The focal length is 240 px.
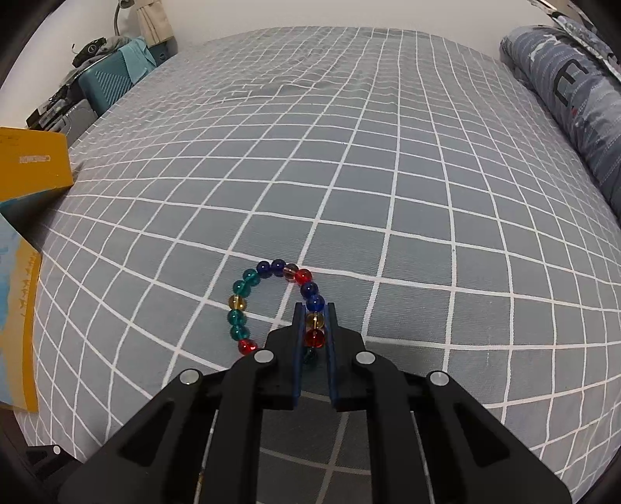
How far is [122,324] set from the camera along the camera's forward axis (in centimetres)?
12.5

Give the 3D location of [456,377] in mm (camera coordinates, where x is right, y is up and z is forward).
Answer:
(76, -68, 101)

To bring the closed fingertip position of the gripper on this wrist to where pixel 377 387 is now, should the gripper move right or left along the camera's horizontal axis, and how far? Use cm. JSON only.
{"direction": "right", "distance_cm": 1.7}

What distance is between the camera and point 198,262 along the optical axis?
0.499 feet

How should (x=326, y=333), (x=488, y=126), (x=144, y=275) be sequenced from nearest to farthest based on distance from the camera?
1. (x=326, y=333)
2. (x=144, y=275)
3. (x=488, y=126)

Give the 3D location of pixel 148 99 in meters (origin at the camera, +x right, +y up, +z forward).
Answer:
(-0.489, 0.448, 0.457)

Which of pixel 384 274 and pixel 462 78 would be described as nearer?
pixel 384 274

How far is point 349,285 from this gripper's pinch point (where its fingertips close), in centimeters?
2.7

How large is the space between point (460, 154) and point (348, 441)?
0.938ft

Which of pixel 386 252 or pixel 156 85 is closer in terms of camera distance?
pixel 386 252

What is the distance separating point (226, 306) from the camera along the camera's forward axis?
0.439ft

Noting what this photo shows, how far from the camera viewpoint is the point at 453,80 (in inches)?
15.01

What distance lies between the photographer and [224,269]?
14.8cm

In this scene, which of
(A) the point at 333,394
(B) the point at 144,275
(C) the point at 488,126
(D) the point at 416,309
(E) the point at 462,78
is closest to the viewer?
(A) the point at 333,394

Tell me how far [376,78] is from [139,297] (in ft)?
1.642

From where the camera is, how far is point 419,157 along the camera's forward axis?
0.701ft

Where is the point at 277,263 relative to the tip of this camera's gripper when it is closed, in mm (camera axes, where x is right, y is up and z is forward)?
(-25, 30, 15)

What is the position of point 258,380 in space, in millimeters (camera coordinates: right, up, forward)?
(-19, -42, 69)

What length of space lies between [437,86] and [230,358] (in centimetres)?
55.1

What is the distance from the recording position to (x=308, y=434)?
0.092 m

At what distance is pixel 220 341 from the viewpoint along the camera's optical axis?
12.1 cm

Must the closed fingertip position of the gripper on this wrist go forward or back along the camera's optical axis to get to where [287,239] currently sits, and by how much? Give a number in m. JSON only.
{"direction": "forward", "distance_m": 0.030}

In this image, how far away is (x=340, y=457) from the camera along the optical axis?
8.4 cm

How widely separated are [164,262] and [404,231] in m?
0.176

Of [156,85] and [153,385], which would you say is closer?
[153,385]

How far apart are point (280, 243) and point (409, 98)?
344 mm

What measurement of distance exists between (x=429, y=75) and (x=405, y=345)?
0.569 m
